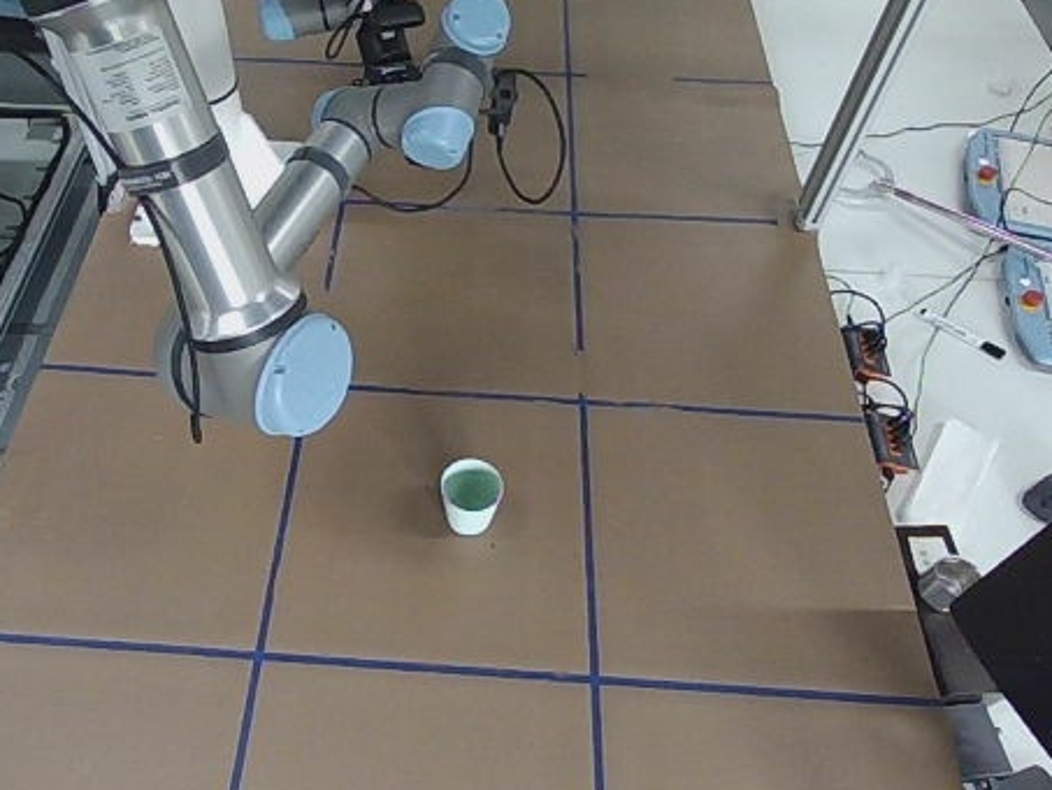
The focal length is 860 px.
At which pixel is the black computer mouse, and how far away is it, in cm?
(1043, 498), 123.1 cm
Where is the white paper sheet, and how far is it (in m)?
(950, 486), 1.262 m
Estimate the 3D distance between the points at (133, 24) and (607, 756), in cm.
85.2
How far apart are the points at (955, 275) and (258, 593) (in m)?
1.329
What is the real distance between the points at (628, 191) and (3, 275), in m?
1.734
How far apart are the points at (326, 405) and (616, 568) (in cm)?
47.9
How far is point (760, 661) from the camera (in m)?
1.023
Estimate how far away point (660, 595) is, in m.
1.068
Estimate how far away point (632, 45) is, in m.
1.768
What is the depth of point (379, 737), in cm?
96.9
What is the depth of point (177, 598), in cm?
106.2
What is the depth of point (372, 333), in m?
1.308
